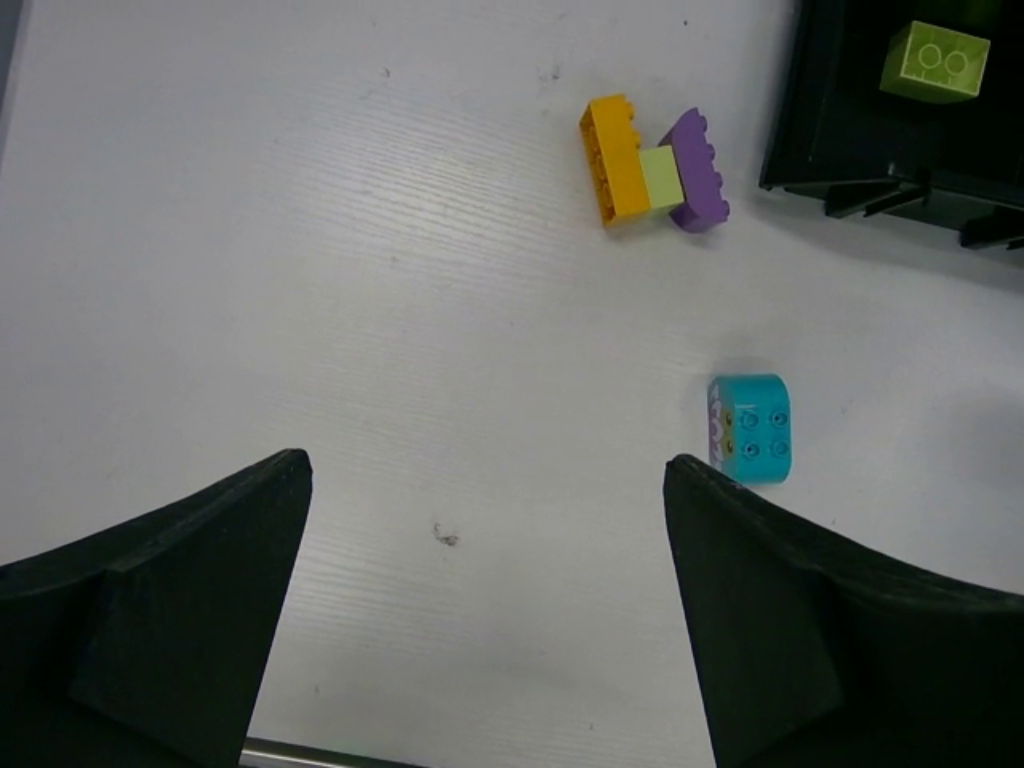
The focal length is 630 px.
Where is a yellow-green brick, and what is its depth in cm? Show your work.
Position in the image: (663, 183)
Opposite edges: (656, 147), (668, 212)
Size in the image = sqrt((668 - 656)**2 + (212 - 147)**2) = 66 px
Real size ~ 3.5 cm
Depth = focal length * real size / size in the image = 630 * 3.5 / 66 = 33.4 cm
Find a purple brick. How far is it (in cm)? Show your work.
Position in the image: (706, 208)
Opposite edges: (678, 122), (705, 231)
Size in the image = sqrt((705 - 678)**2 + (231 - 122)**2) = 112 px
Real size ~ 6.0 cm
Depth = focal length * real size / size in the image = 630 * 6.0 / 112 = 33.8 cm
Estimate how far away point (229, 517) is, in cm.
10.7
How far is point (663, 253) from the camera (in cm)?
36.7
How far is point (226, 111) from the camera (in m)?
0.35
